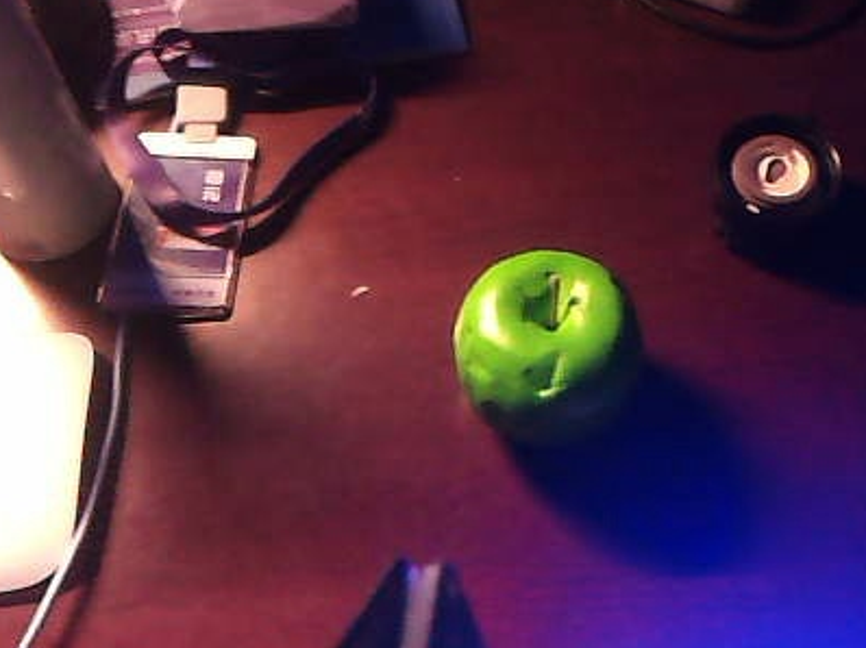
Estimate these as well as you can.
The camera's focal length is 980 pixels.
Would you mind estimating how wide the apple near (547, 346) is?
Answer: 3 inches
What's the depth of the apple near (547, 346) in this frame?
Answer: 16 inches
